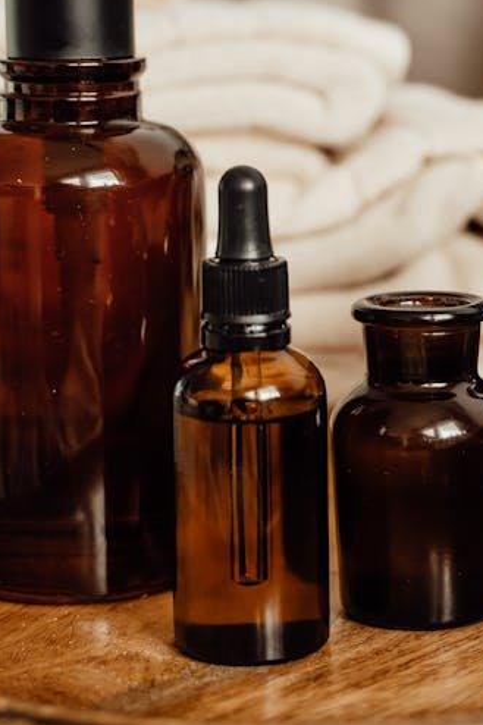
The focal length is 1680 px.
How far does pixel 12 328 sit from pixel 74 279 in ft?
0.08

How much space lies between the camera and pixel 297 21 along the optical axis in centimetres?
68

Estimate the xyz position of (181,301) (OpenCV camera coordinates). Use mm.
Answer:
(-19, -20, 537)

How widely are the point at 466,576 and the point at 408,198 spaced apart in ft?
0.74

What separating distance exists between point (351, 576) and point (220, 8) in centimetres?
28

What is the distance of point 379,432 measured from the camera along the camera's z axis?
18.8 inches

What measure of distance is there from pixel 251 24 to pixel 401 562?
0.27 metres

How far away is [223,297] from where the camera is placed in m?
0.46

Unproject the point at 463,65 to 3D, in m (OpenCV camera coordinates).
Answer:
(0.13, -0.18, 1.00)

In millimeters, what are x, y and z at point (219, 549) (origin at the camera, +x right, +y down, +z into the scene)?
(-6, 52, 472)

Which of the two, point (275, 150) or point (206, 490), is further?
point (275, 150)

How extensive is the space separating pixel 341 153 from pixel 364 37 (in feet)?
0.17

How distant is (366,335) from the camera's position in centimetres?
48

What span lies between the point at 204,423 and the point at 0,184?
4.1 inches

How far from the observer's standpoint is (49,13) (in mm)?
495

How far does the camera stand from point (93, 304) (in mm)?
518

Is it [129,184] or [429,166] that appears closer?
[129,184]

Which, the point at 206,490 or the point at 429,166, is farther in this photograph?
the point at 429,166

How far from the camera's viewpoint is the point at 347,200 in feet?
2.19

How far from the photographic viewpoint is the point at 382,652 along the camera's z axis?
0.48 meters

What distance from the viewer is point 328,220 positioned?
67 cm
